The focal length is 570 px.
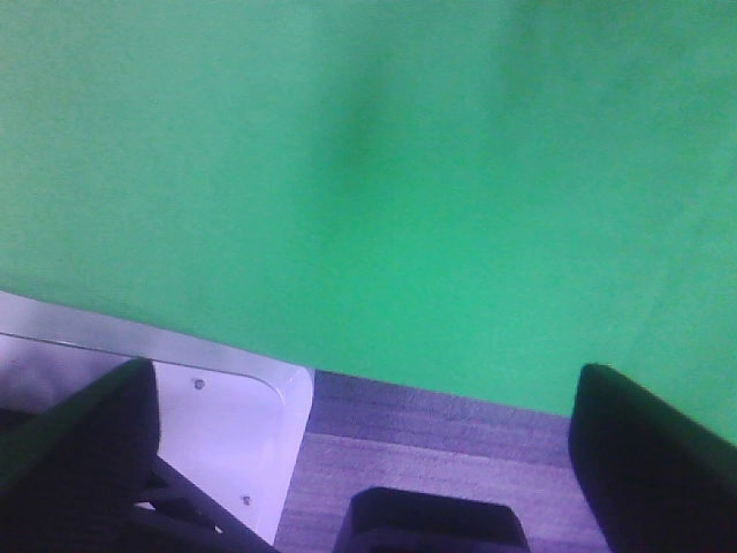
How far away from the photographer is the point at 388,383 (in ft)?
0.984

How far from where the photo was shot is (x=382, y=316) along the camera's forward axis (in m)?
0.281

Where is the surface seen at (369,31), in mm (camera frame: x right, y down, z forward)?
(0, -87, 224)

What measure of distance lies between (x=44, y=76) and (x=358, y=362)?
18.5 cm

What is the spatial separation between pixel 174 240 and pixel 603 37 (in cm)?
19.8

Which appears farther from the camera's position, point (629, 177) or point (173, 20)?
point (629, 177)

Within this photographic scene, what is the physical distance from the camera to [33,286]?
0.875 ft

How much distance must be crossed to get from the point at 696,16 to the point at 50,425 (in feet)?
0.829

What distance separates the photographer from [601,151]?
0.248 meters

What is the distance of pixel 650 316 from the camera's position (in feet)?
0.936

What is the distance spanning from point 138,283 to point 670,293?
25.2 centimetres

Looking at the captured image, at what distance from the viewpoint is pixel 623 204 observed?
0.259m

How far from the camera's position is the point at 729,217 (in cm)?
26.3

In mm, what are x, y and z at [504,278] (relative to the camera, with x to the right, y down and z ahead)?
(65, 10, 273)

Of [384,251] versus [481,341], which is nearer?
[384,251]

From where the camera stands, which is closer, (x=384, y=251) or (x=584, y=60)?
(x=584, y=60)

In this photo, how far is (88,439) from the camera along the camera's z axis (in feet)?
0.294

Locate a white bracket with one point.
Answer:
[218, 427]
